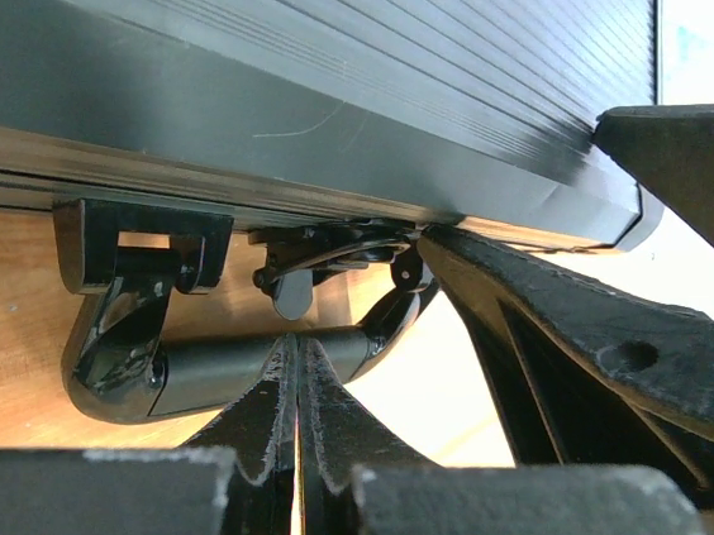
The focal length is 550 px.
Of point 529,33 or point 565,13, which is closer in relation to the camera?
point 529,33

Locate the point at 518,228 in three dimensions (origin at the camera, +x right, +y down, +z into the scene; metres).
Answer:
(0.045, -0.011, 0.162)

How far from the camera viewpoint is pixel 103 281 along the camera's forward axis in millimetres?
107

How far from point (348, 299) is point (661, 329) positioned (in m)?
0.156

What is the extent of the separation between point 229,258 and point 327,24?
0.116 m

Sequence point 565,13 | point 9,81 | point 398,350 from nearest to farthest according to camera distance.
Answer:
point 9,81 < point 565,13 < point 398,350

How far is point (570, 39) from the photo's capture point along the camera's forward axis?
173mm

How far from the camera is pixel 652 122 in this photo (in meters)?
0.170

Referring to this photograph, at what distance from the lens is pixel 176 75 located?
6.5cm

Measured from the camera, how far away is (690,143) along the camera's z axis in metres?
0.163

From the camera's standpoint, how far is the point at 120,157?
0.225ft

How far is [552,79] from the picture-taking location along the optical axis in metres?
0.160

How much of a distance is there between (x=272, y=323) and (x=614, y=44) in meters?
0.161

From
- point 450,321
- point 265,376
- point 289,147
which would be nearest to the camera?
point 289,147

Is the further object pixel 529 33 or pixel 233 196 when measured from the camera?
pixel 529 33

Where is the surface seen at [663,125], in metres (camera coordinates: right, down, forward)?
(0.088, -0.041, 0.167)

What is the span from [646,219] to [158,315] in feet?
0.648

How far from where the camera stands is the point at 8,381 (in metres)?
0.132

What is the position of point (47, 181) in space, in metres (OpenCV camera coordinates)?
(-0.049, -0.014, 0.083)

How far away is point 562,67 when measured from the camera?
16.7 centimetres

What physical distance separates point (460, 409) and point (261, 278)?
188 mm

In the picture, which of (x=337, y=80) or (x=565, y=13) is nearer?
(x=337, y=80)

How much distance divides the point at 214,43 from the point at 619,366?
0.077 meters
